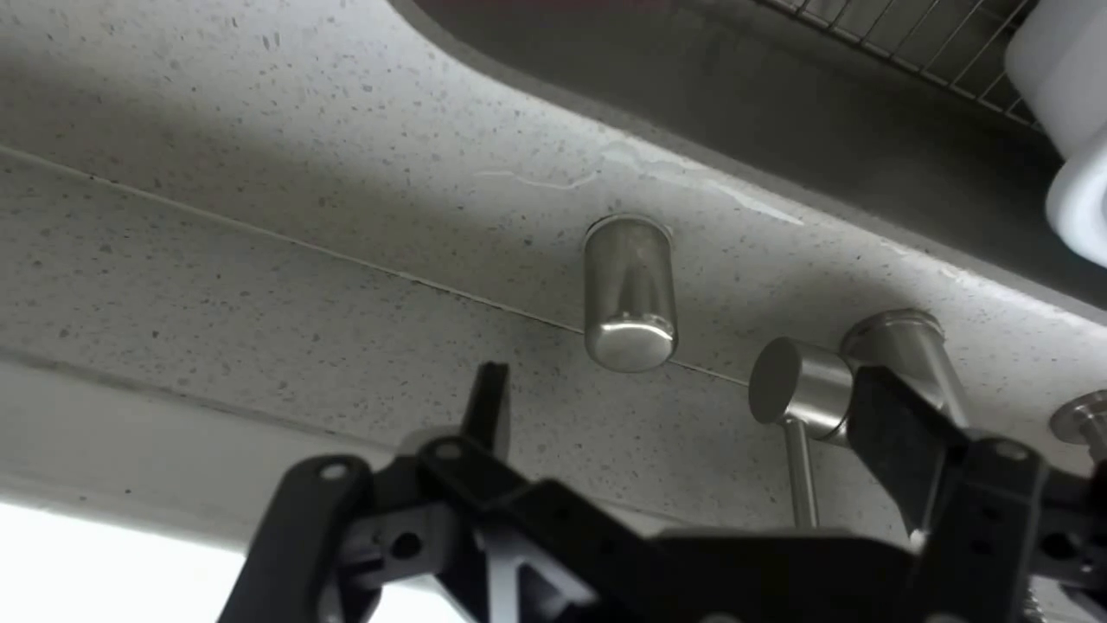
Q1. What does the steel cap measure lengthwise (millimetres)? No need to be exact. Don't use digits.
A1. seventy-six millimetres

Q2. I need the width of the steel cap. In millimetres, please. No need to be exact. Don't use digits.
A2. forty millimetres

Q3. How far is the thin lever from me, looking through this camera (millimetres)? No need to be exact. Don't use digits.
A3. two hundred eighty-three millimetres

